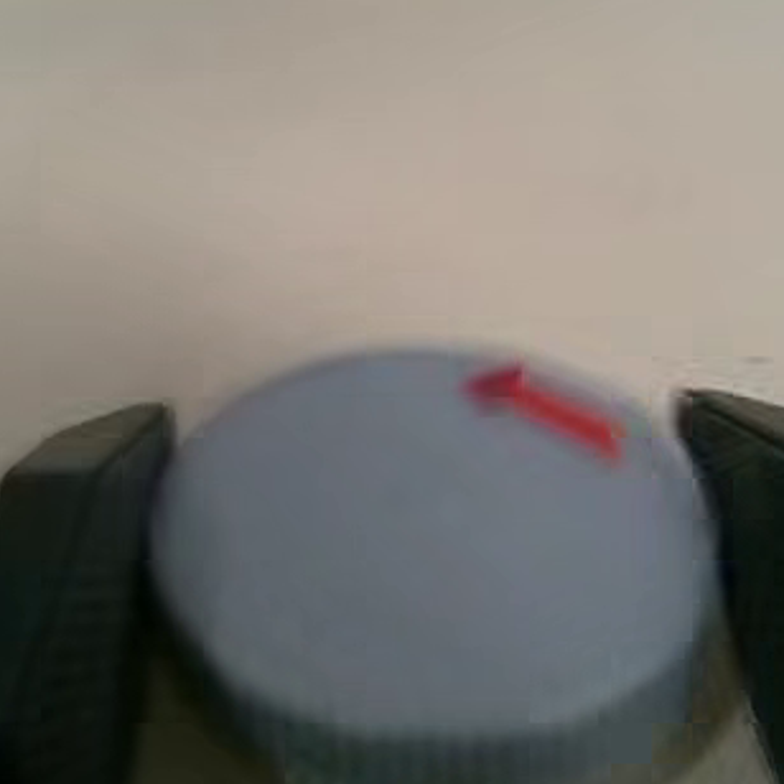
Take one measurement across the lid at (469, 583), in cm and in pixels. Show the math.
True size ≈ 4.6 cm
Edge pixels: (161, 603), (720, 568)
Apparent size = √((720 − 161)² + (603 − 568)²) = 560 px
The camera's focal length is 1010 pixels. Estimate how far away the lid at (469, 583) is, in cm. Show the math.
Distance = focal length × true size ÷ apparent size = 1010 × 4.6 ÷ 560 = 8.3 cm
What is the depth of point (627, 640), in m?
0.075
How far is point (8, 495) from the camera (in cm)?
7.5
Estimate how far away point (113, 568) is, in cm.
7.7
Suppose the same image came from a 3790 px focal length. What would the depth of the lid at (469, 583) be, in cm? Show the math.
Distance = focal length × true size ÷ apparent size = 3790 × 4.6 ÷ 560 = 31.1 cm
